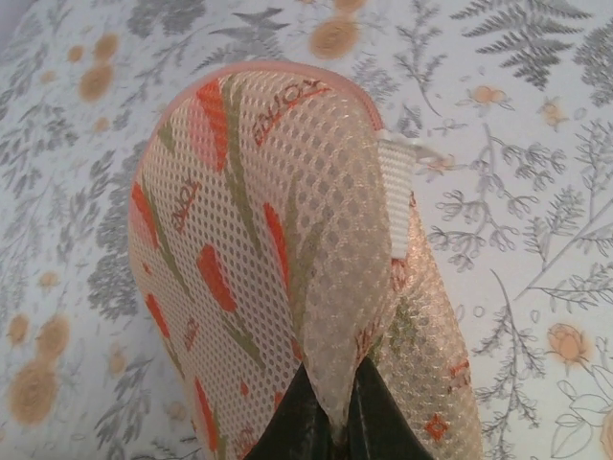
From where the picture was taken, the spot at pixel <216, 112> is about 0.112 metres away.
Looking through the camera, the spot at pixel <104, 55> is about 0.419 metres away.
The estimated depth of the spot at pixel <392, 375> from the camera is 0.094 metres.
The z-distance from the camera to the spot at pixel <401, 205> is 0.083 metres.
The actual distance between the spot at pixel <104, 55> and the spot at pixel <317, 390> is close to 0.448 metres.
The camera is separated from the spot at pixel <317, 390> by 0.073 metres.
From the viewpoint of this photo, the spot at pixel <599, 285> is 0.223 metres away.
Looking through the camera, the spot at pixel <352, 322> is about 0.077 metres away.
